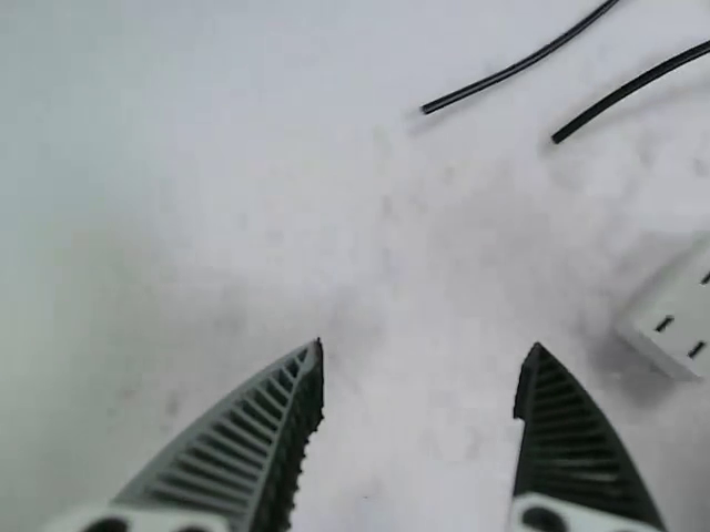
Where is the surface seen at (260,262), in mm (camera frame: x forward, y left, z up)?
(189, 31, -1)

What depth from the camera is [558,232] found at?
17.3 centimetres

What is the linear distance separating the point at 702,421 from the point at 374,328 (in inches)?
4.27

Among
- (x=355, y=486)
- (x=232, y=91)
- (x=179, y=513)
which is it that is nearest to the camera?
(x=179, y=513)

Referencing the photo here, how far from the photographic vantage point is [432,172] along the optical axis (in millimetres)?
184

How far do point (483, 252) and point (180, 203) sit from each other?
11.6 centimetres

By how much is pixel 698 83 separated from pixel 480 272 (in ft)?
0.324

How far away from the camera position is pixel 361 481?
0.557ft

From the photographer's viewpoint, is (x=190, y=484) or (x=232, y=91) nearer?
(x=190, y=484)

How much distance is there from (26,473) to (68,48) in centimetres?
17.4

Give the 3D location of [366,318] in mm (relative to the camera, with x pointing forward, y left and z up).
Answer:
(179, -8, -21)

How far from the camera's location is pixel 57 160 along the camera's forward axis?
210 millimetres

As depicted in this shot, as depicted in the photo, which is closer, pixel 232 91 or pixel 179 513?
pixel 179 513

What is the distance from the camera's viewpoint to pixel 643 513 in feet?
0.258

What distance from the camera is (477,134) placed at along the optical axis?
18.3 centimetres

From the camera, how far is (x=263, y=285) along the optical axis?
18.8cm

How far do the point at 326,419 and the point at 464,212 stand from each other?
0.087 meters

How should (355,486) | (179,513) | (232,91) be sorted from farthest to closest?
(232,91)
(355,486)
(179,513)

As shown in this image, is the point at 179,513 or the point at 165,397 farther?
the point at 165,397

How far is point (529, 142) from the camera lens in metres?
0.179

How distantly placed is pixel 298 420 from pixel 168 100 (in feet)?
0.500

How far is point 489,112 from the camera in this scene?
18.3cm

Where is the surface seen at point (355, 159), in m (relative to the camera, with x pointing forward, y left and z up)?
(0.189, -0.004, 0.038)
